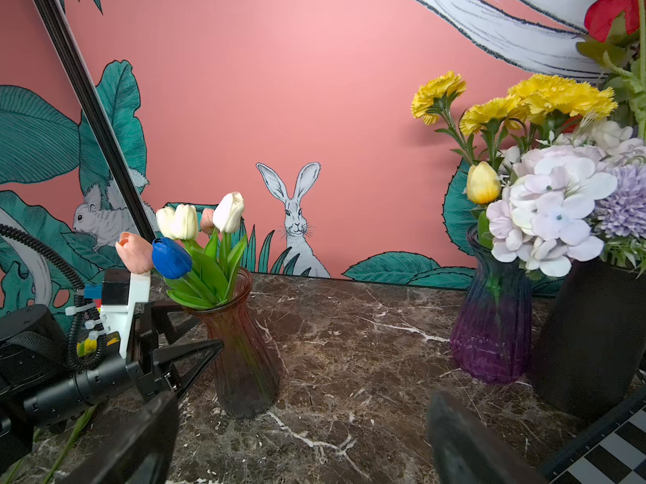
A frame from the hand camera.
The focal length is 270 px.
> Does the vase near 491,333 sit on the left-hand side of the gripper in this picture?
nope
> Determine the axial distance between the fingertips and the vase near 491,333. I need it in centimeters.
24.3 centimeters from the fingertips.
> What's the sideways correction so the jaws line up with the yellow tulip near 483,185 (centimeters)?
Around 20.8 centimeters right.
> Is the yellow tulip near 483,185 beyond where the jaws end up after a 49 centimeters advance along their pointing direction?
nope
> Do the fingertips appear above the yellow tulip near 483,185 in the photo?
Nope.
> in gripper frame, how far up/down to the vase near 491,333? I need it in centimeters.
It's 19.3 centimeters down in the gripper's frame.
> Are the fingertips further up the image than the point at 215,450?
Yep.
